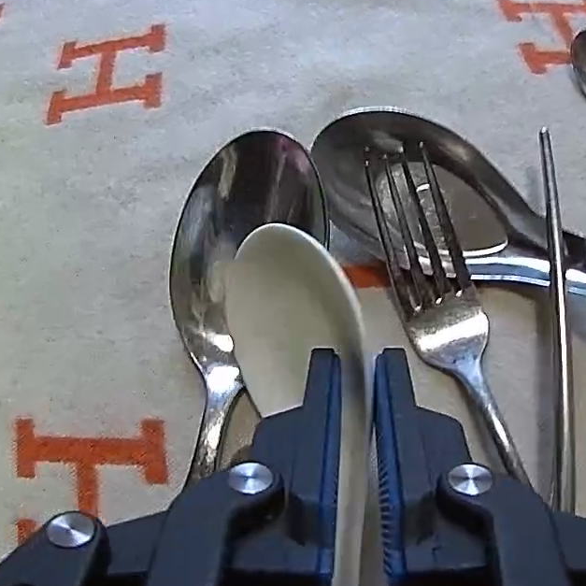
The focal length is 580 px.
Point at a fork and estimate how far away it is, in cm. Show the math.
Location: (444, 321)
Opposite edges: (406, 332), (481, 305)
Apparent size = sqrt((481 - 406)^2 + (332 - 305)^2) = 80 px
Actual size: about 2.1 cm
Distance from the camera = focal length * actual size / apparent size = 580 * 2.1 / 80 = 15.2 cm
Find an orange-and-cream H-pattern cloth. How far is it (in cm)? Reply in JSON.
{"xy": [117, 21], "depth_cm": 21.1}
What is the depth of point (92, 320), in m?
0.150
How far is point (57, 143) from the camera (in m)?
0.181
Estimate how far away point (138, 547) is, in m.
0.068
